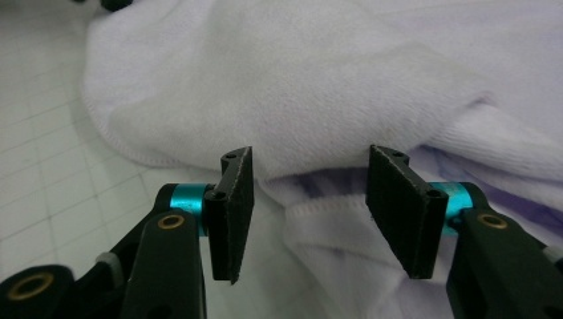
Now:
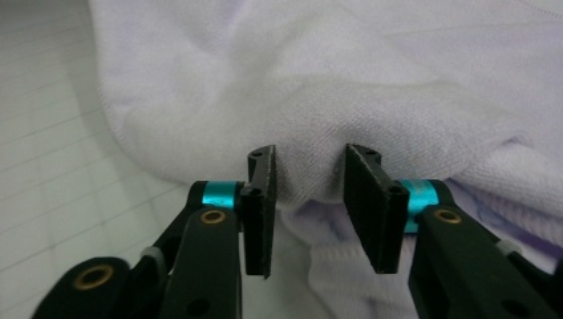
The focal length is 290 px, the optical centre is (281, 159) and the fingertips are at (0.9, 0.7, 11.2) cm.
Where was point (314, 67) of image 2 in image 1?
[289, 44]
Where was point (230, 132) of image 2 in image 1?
[206, 117]
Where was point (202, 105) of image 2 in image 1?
[180, 97]
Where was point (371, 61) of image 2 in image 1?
[343, 25]
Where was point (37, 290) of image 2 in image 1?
[34, 256]
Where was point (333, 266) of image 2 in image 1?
[303, 221]
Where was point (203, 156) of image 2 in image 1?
[183, 139]
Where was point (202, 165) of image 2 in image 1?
[183, 147]
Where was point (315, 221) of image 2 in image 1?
[290, 184]
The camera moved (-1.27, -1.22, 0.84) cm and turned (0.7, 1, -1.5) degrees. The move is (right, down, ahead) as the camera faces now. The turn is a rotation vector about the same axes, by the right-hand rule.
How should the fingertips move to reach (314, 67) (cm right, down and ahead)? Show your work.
Match in image 1: (289, 44)
Lens distortion: small
Corrected for the turn = (289, 44) rotated by (-0.7, -1, 1.5) degrees = (287, 48)
Disparity in x = 287 - 314 = -27 px
Pixels from centre = 287 - 281 = 6 px
Depth = (focal length × move right - pixels from centre × move ahead) / disparity = (290 × (-1.27) - 6 × 0.84) / (-27) = (-368.3 - 5.04) / (-27) = -373.34 / (-27) = 13.8 cm
Right of the camera = (x - centre x) × depth / focal length = (314 - 281) × 13.8 / 290 = 1.6 cm
Down from the camera = (y - centre y) × depth / focal length = (67 - 159) × 13.8 / 290 = -4.4 cm
Offset = (right, down, depth) - fingertips = (1.6, -4.4, 13.8) - (0.9, 0.7, 11.2) = (0.7, -5.1, 2.6) cm
Is that point where the fingertips would close? no
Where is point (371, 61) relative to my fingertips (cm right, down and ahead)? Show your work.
Match in image 1: (343, 25)
Lens distortion: small
Corrected for the turn = (343, 25) rotated by (-0.7, -1, 1.5) degrees = (341, 31)
Disparity in x = 341 - 371 = -30 px
Pixels from centre = 341 - 281 = 60 px
Depth = (focal length × move right - pixels from centre × move ahead) / disparity = (290 × (-1.27) - 60 × 0.84) / (-30) = (-368.3 - 50.4) / (-30) = -418.7 / (-30) = 14.0 cm
Right of the camera = (x - centre x) × depth / focal length = (371 - 281) × 14.0 / 290 = 4.3 cm
Down from the camera = (y - centre y) × depth / focal length = (61 - 159) × 14.0 / 290 = -4.7 cm
Offset = (right, down, depth) - fingertips = (4.3, -4.7, 14.0) - (0.9, 0.7, 11.2) = (3.4, -5.4, 2.8) cm
Is that point where the fingertips would close? no
